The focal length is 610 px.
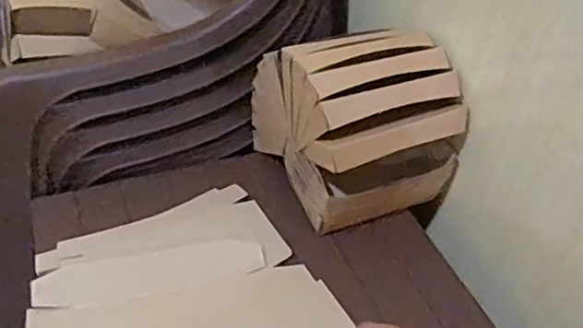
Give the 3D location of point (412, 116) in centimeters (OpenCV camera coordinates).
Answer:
(13.9, -5.4, 69.7)

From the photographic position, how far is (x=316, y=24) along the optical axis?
848 millimetres

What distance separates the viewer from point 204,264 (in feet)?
2.261

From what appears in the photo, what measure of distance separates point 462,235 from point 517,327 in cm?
12.4

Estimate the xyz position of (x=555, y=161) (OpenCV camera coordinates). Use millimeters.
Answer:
(268, -2, 616)

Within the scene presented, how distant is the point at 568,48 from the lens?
22.86 inches

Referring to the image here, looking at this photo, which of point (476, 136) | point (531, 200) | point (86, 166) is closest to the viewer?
point (531, 200)

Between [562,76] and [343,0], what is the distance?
1.348 feet

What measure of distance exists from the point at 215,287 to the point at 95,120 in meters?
0.290

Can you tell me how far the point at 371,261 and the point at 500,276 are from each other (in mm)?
157

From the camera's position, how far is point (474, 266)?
752 mm

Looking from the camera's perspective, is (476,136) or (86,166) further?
(86,166)

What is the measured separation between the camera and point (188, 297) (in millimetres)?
659

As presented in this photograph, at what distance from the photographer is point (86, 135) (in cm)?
79.6

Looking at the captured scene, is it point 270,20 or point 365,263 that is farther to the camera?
point 270,20

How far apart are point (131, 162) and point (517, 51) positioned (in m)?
0.508

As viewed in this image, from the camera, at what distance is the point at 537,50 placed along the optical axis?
0.617m

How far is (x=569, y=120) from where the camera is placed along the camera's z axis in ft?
1.945

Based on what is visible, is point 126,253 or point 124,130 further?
point 124,130

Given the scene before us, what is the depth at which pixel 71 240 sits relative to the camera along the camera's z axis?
695 millimetres

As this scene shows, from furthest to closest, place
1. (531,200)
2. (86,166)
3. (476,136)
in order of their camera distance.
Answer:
(86,166), (476,136), (531,200)

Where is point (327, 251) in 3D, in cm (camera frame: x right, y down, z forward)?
(4.2, 10.1, 70.5)

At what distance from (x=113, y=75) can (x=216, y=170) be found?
184 millimetres
